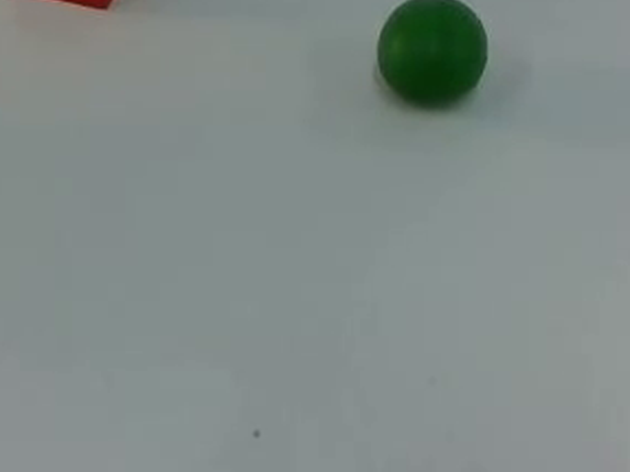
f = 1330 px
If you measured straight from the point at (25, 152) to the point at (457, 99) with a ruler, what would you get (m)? 0.174 m
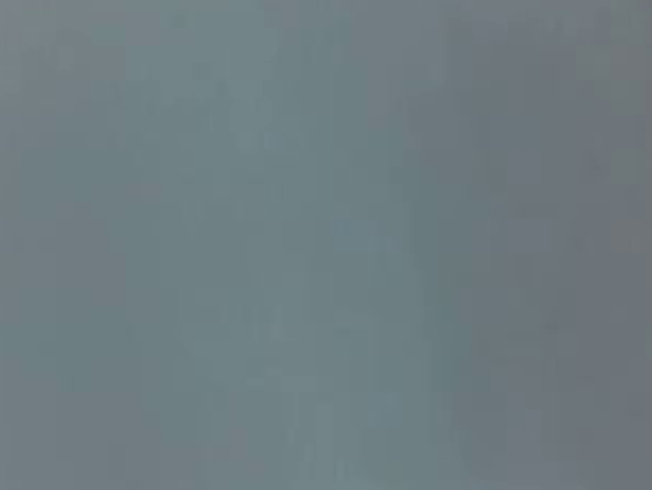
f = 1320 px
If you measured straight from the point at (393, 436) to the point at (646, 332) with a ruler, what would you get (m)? 0.078 m
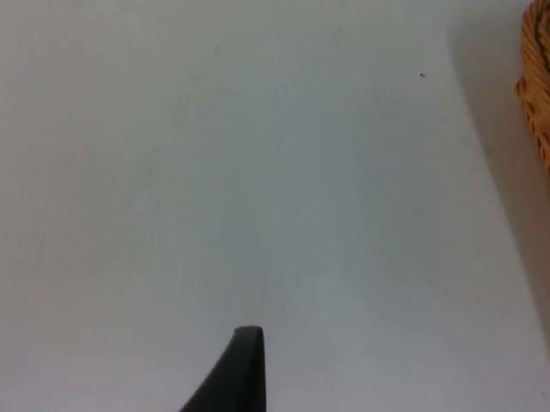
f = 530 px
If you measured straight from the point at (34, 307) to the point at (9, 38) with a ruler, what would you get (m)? 0.200 m
